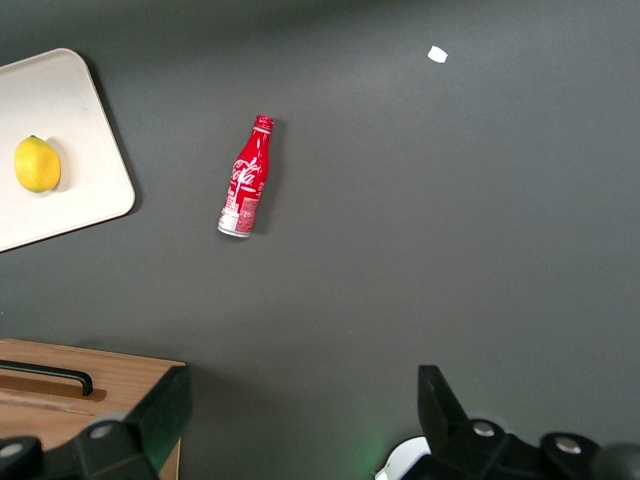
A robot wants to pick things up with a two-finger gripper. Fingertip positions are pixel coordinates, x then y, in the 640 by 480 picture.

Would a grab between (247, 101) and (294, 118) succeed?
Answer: No

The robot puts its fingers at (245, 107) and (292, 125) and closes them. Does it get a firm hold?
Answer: No

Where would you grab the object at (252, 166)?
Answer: [[229, 170], [272, 184]]

